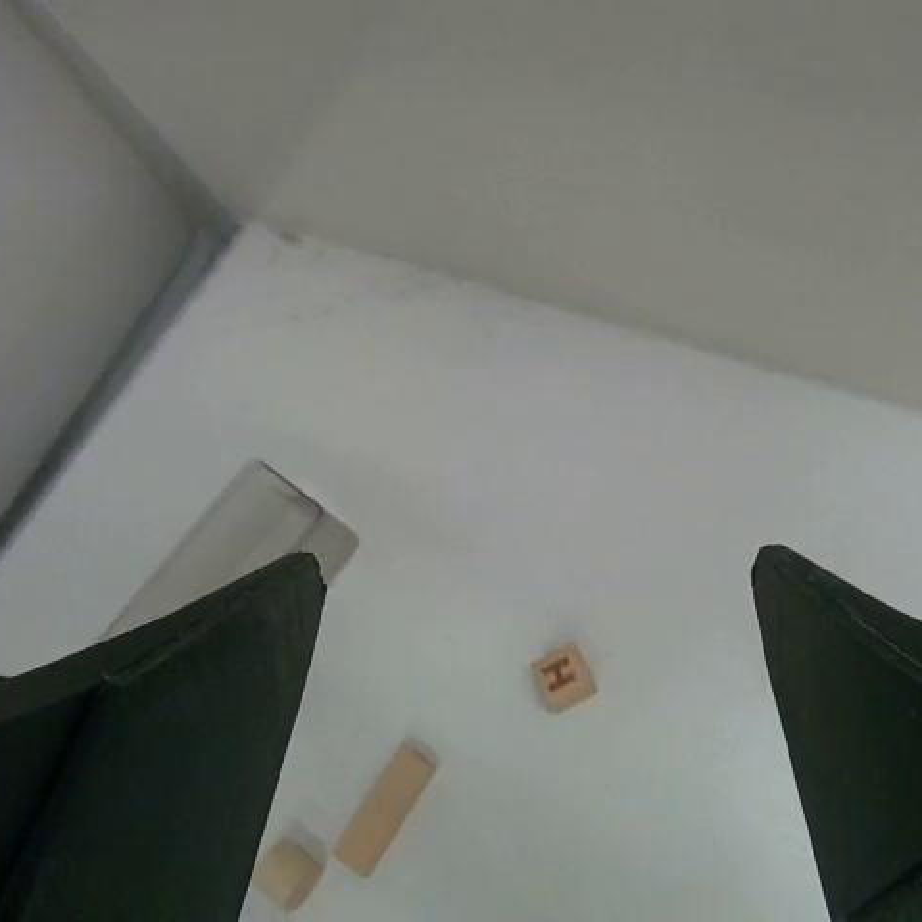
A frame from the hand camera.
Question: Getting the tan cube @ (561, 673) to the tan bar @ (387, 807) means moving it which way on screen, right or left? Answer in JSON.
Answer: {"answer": "left"}

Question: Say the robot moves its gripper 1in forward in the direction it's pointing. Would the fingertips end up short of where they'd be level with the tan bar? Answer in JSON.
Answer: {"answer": true}

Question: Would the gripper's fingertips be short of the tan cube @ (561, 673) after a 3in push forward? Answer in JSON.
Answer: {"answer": true}

